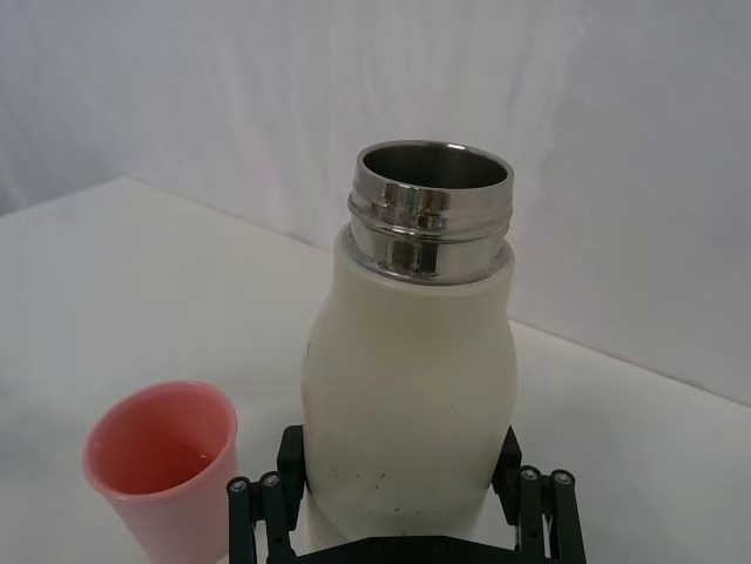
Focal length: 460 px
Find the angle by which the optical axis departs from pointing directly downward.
57 deg.
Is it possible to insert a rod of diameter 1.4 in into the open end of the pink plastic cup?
Yes.
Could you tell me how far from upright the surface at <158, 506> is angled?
5 deg.
